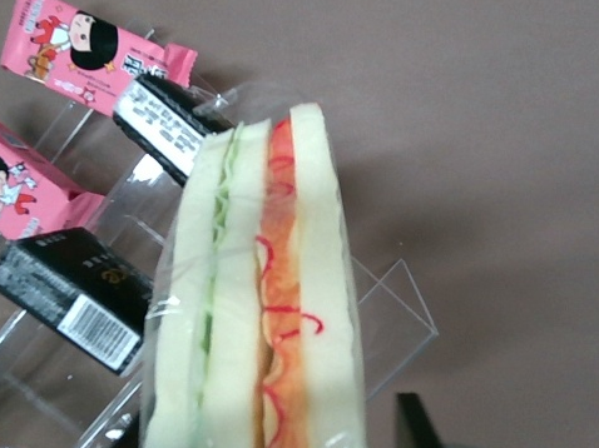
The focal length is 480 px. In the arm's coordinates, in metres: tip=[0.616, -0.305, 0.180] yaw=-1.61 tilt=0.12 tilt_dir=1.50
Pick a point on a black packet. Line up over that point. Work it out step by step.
Black packet: at (64, 277)
Spot straight below the gripper: (288, 406)
Offset right in the image ≈ -0.106 m
Offset up in the image ≈ 0.032 m
Image right, in the arm's axes = (cos(yaw), sin(yaw)) = (cos(-1.61), sin(-1.61)) = (-0.039, -0.999)
Image up, in the arm's axes = (-sin(yaw), cos(yaw)) = (0.999, -0.039)
Move = offset right · image right + offset up · image up = -0.106 · (-0.039, -0.999) + 0.032 · (0.999, -0.039) = (0.036, 0.105) m
Goal = tip + move = (0.616, -0.305) + (0.036, 0.105) = (0.652, -0.200) m
Length of the move = √(0.036² + 0.105²) = 0.111 m
Lined up before moving (within 0.02 m)? 0.111 ≥ 0.02, so no
